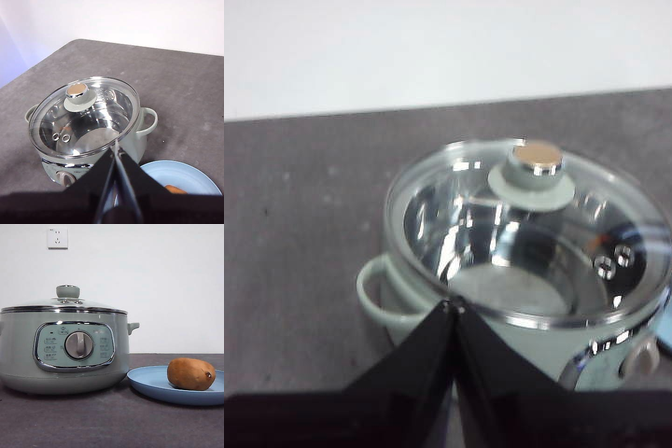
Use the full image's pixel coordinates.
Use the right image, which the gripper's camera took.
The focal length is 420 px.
### Say the depth of the surface at 476,350.
9.4 cm.

### Is the surface at 633,342 or the surface at 602,135 the nearer one?
The surface at 633,342.

### For this image, determine the depth of the surface at 299,276.
46.7 cm.

### Could you estimate how far the surface at 352,344 is from the camera?
40.7 cm.

